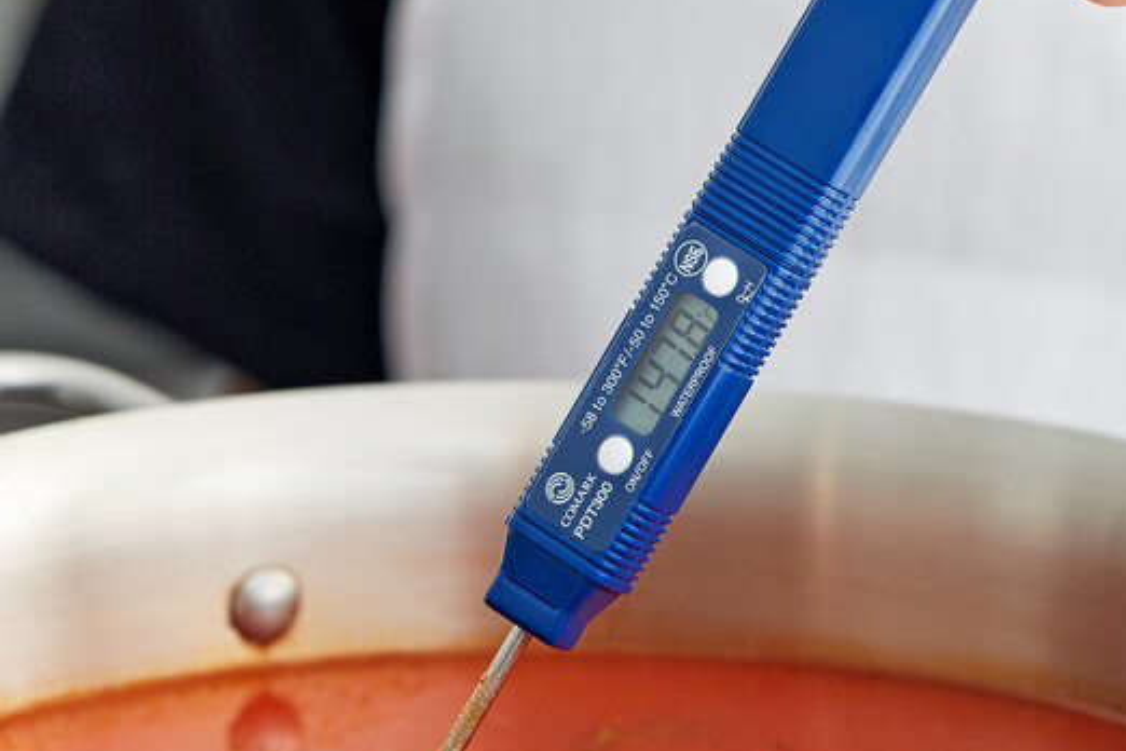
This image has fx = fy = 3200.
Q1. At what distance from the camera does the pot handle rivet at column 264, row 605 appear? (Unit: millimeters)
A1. ~545 millimeters

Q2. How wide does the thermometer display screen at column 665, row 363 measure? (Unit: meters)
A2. ~0.007 meters

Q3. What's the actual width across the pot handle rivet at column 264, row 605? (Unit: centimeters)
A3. ~1.4 centimeters

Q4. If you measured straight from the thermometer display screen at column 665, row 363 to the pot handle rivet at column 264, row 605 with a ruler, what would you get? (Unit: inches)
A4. ~4.4 inches

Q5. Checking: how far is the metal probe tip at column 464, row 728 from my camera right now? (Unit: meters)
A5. ~0.479 meters

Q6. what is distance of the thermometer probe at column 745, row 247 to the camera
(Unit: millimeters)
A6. ~466 millimeters

